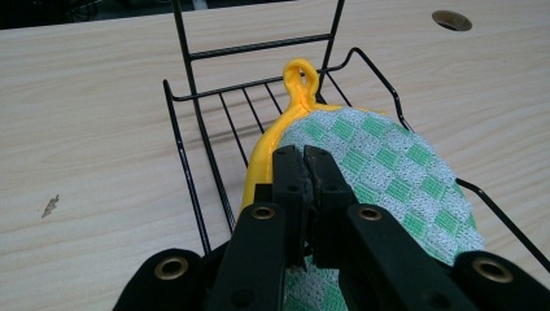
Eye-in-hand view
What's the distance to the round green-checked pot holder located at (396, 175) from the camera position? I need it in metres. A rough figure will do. ~0.12 metres.
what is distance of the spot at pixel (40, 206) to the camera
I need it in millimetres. ~181 millimetres.
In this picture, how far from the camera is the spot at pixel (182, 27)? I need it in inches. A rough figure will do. ~6 inches.
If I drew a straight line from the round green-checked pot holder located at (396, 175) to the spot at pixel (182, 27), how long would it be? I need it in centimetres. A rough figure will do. ~14 centimetres.
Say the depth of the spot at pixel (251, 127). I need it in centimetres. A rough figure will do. ~23 centimetres.
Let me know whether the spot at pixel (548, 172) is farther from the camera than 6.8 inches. Yes.
